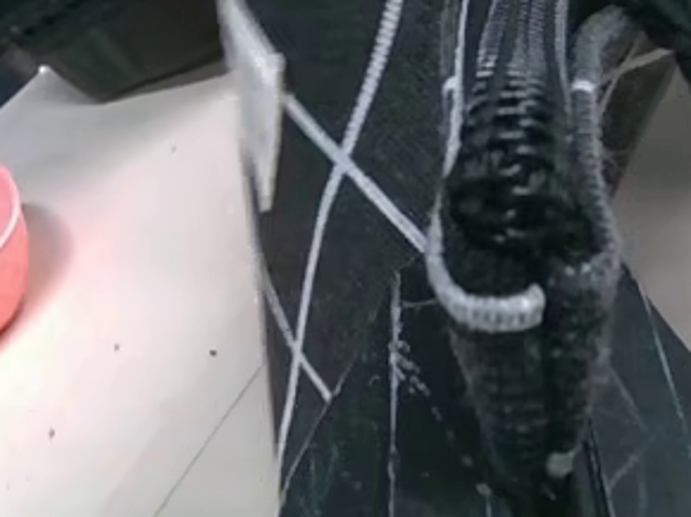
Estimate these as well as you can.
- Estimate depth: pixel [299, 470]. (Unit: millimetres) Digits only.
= 71
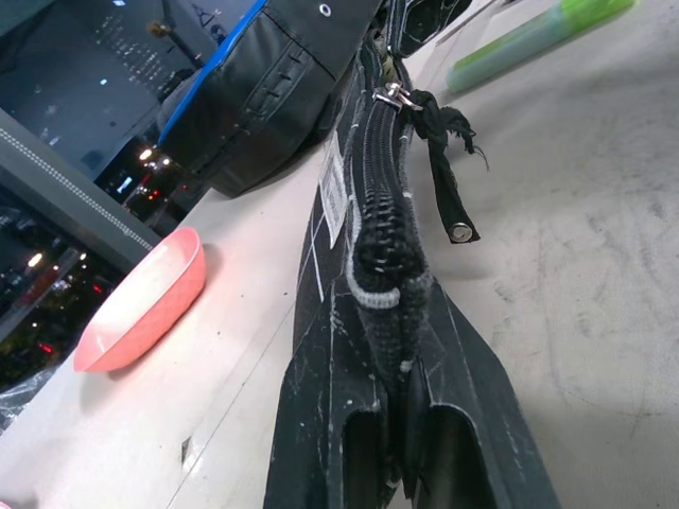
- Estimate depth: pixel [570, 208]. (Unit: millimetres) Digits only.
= 160
